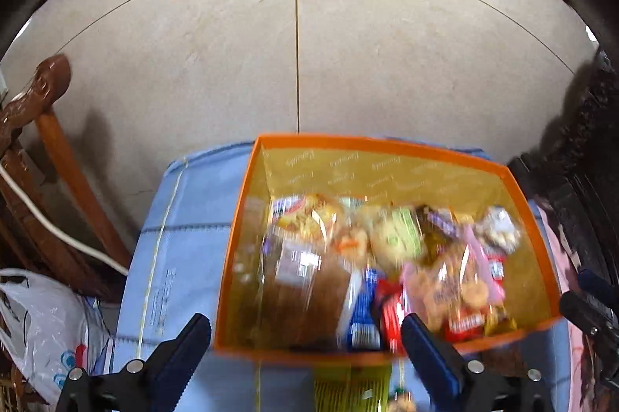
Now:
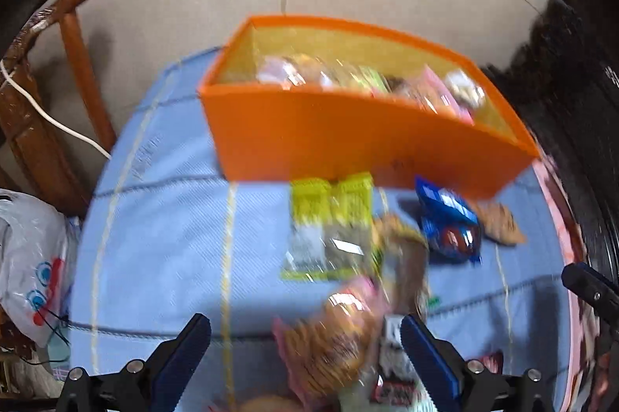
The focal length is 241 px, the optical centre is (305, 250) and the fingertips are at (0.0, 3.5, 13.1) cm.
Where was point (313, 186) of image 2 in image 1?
[336, 371]
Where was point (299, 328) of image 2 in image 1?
out of view
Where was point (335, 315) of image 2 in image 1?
out of view
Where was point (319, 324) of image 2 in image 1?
out of view
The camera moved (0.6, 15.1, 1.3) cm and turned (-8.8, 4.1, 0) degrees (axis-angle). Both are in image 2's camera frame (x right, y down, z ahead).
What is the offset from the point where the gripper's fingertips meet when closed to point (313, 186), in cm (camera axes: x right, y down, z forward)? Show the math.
Same point in image 1: (336, 371)
Lens distortion: too large to triangulate
Depth by eye ≈ 22.5 cm
Right of the camera = (x - centre x) * depth / focal length = (313 - 305) * 22.5 / 241 = 0.7 cm
Down from the camera = (y - centre y) * depth / focal length = (186 - 250) * 22.5 / 241 = -6.0 cm
Offset = (right, down, depth) - fingertips = (0.7, -6.0, 22.5) - (0.0, 3.5, 13.1) = (0.7, -9.5, 9.4) cm
Would closing now pinch that exact spot? no
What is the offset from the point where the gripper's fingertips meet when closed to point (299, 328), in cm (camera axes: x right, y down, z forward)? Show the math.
Same point in image 1: out of view, so can't triangulate
Depth by eye ≈ 16.5 cm
Right of the camera ≈ -0.4 cm
Down from the camera ≈ 5.6 cm
Offset = (right, down, depth) - fingertips = (-0.4, 5.6, 16.5) - (0.0, 3.5, 13.1) = (-0.4, 2.1, 3.4) cm
Would closing now pinch that exact spot? no
